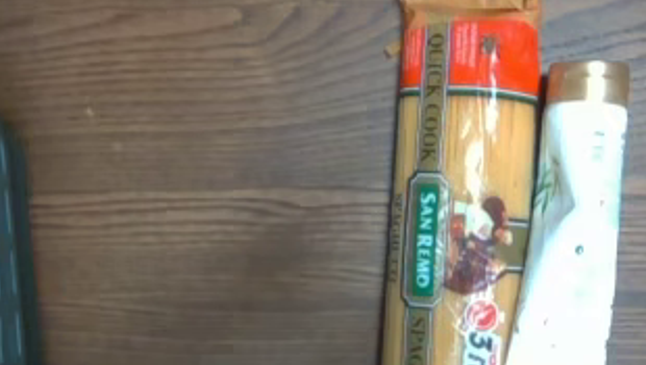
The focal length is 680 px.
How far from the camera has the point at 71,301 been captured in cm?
46.2

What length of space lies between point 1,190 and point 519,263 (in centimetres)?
31.2

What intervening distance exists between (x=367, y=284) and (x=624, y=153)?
0.185m

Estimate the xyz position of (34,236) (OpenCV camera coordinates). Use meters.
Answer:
(-0.193, 0.036, 0.467)

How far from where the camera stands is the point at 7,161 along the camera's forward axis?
1.416ft

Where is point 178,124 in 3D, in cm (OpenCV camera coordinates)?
(-9.6, -3.9, 46.0)

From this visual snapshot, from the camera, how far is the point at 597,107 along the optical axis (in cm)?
38.1

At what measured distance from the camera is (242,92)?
456 mm

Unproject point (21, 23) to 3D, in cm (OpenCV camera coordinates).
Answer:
(-20.7, -11.0, 47.9)

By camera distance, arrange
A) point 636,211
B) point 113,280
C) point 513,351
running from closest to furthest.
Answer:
point 513,351, point 636,211, point 113,280

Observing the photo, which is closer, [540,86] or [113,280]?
[540,86]

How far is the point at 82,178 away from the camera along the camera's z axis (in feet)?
1.529

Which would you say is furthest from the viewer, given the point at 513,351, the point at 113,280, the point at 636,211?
the point at 113,280

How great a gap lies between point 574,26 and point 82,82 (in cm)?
33.2

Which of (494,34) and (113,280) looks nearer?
(494,34)

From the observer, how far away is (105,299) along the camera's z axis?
459 millimetres

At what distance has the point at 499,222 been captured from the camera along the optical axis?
395 mm

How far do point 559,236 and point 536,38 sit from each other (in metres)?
0.124

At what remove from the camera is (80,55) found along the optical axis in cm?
47.2

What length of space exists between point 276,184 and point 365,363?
129mm

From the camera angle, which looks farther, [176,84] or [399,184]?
[176,84]

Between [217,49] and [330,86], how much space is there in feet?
0.265

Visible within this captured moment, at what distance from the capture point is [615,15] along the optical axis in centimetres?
42.9
